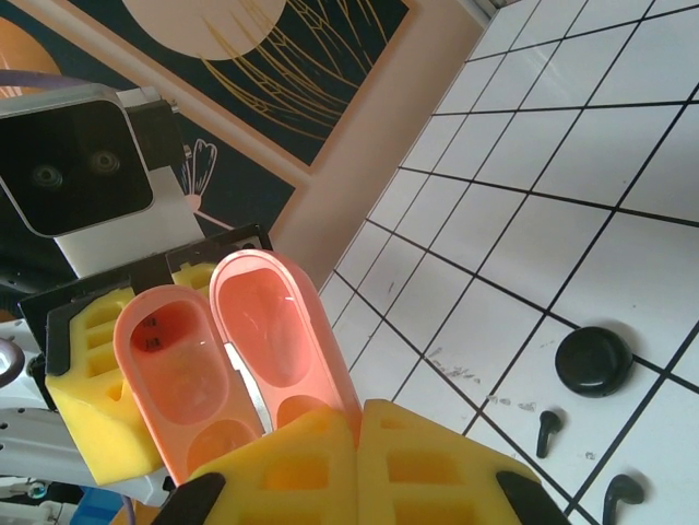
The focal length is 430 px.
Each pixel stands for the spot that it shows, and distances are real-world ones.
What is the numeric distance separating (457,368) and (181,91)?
1.812 ft

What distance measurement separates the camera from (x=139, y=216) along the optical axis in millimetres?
169

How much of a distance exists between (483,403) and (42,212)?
0.34 metres

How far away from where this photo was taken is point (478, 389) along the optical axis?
14.69 inches

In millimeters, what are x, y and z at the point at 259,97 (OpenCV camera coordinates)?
(-141, -266, 676)

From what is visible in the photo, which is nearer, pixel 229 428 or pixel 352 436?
pixel 352 436

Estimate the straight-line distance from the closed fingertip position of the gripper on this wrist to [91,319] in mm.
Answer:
92

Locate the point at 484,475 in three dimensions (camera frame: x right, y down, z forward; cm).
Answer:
(1.9, 3.0, 6.2)

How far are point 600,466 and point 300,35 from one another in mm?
672

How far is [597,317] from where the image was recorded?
12.52 inches

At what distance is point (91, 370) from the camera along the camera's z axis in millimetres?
114

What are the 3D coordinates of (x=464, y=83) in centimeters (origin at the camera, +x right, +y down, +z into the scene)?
(17.9, -28.4, 66.5)

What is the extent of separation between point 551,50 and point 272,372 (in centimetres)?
58.0

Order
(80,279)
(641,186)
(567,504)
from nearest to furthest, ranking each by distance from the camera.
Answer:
(80,279) → (567,504) → (641,186)

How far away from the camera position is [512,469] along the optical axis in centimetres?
6.3

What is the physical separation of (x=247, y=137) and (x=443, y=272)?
0.40m

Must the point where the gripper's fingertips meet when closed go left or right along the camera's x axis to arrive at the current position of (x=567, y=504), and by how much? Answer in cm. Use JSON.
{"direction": "right", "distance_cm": 13.8}

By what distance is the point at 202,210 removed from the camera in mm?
697

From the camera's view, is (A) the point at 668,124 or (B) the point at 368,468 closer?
(B) the point at 368,468

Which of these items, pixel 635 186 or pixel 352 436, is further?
pixel 635 186

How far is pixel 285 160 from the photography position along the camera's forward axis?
71.6 centimetres

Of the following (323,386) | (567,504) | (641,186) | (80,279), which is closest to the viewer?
(323,386)

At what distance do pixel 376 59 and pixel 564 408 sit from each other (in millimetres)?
615

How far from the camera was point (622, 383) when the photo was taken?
0.28 meters

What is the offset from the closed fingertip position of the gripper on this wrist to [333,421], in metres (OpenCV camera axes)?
(-0.005, -0.006, -0.013)

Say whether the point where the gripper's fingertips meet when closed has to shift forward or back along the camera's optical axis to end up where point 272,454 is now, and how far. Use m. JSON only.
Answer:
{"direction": "back", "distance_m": 0.024}

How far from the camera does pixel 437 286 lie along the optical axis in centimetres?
48.8
